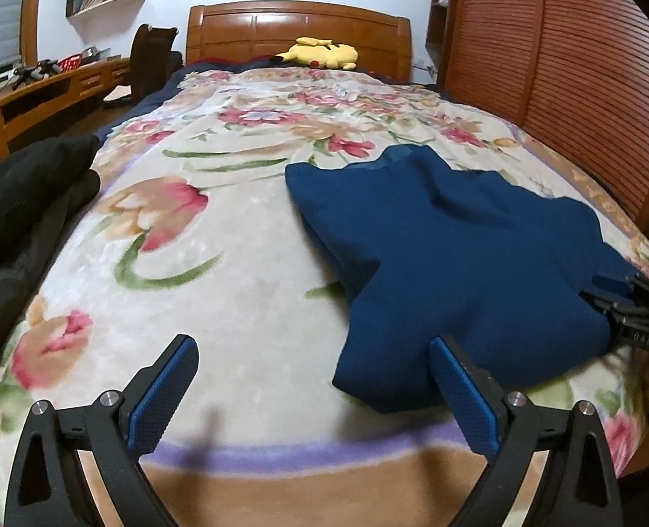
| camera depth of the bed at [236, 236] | 24.6 cm |
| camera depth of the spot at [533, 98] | 75.9 cm |
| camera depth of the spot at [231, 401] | 13.6 cm |
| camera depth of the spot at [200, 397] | 13.3 cm |
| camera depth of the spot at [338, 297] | 20.6 cm |
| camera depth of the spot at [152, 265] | 20.7 cm |
